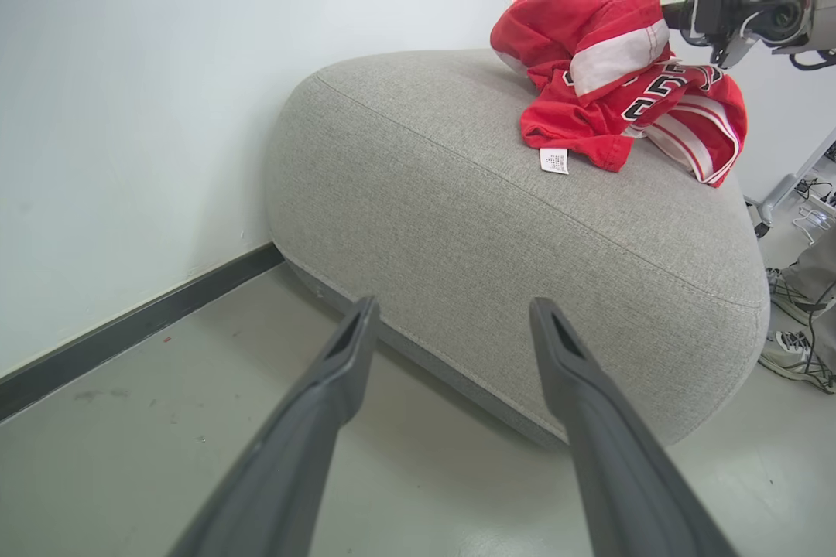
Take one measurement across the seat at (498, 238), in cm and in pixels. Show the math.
Real size ≈ 51.9 cm
Edges: (273, 126), (754, 365)
Size in pixels = √((754 − 273)² + (365 − 126)²) = 537 px
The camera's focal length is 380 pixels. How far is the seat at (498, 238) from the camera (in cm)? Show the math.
Distance from the camera = focal length × real size / size in pixels = 380 × 51.9 / 537 = 36.7 cm
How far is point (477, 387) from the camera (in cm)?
42.6
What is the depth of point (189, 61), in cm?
32.4
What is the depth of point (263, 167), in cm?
46.7
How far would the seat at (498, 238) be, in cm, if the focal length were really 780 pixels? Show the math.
Distance from the camera = focal length × real size / size in pixels = 780 × 51.9 / 537 = 75.4 cm
